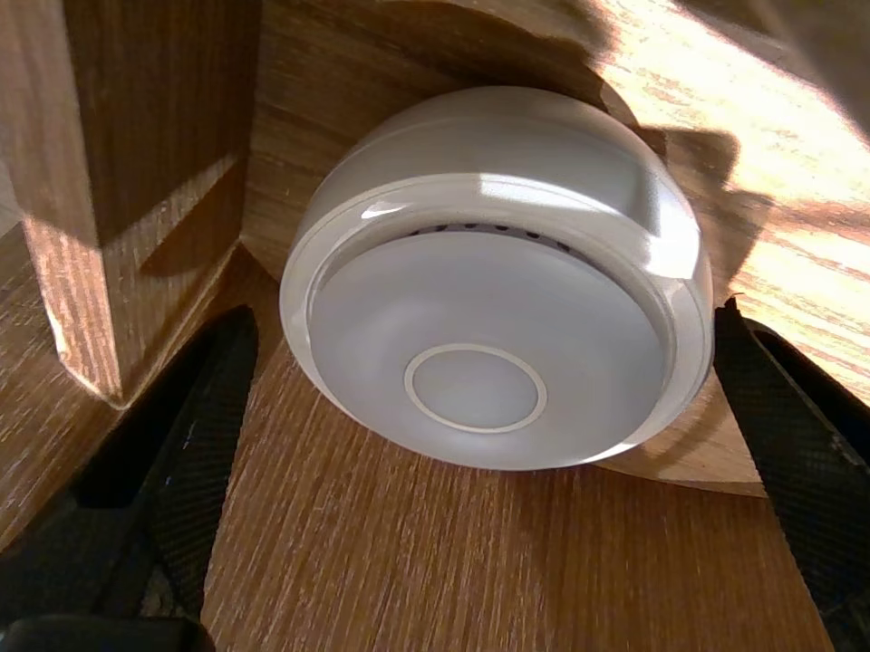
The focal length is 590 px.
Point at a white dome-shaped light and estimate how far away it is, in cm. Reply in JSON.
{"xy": [496, 286], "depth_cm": 9.3}
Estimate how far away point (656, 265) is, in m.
0.09
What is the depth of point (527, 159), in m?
0.09
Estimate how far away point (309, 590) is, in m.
0.15
